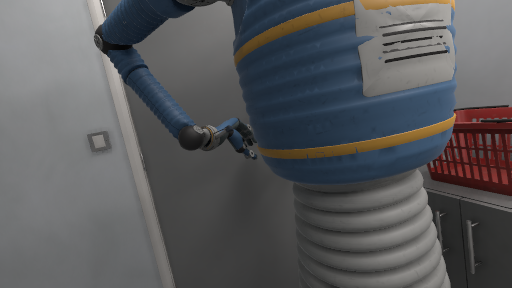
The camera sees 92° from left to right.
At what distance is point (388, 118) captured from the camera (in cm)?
41.8

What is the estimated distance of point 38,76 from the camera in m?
1.08

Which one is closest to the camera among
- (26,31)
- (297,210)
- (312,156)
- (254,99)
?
(312,156)

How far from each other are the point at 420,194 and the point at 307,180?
27.6cm

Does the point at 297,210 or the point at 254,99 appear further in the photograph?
the point at 297,210

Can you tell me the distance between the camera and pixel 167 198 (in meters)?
1.25

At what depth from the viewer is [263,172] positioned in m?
1.17

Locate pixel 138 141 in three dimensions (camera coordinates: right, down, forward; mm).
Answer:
(-588, -13, 1243)

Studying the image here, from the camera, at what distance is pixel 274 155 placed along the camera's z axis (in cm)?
53.2

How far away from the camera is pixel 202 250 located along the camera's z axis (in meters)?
1.27

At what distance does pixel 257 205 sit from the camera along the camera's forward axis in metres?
1.20

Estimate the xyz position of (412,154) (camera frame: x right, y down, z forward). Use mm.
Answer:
(282, 19, 448)

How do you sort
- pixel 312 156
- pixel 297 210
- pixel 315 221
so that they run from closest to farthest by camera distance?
pixel 312 156
pixel 315 221
pixel 297 210

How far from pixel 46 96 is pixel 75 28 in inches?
12.92

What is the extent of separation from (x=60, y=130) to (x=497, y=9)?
183.4 centimetres

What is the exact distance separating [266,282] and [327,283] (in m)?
0.79

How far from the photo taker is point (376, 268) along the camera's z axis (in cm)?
51.0

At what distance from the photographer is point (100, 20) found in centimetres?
112.9

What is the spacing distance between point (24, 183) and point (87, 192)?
243mm

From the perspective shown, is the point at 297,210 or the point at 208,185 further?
the point at 208,185

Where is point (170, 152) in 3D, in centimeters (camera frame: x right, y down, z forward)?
(-41.7, 4.1, 121.2)

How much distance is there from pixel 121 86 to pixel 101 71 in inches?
4.12
